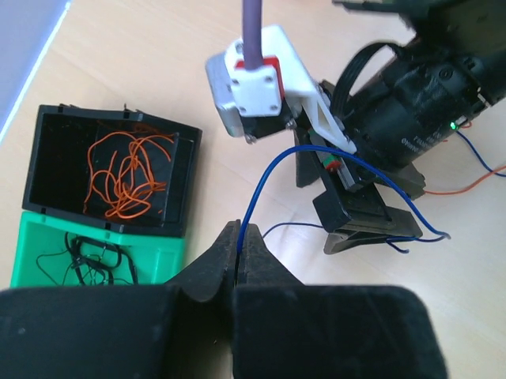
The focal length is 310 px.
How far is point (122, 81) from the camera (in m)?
0.41
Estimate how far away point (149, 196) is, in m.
0.38
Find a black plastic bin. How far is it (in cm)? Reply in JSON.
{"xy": [67, 130], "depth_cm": 36.9}
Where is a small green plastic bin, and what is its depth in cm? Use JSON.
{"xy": [156, 256], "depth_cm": 32.5}
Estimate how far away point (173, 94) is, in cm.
38.0
